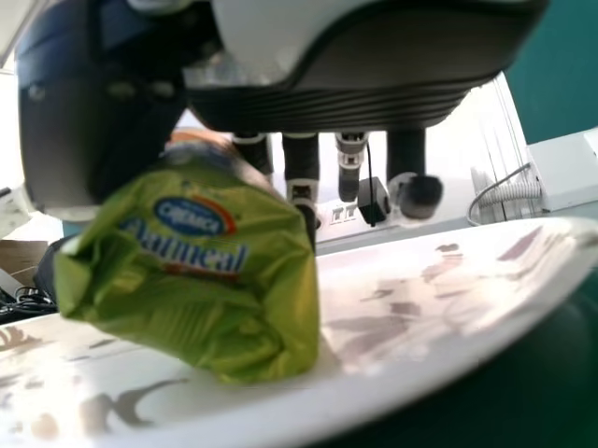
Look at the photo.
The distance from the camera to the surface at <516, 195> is 453 mm.
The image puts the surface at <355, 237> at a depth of 500 mm.
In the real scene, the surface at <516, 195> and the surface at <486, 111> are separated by 145 mm, point to point.
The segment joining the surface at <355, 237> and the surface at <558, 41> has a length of 447 mm.
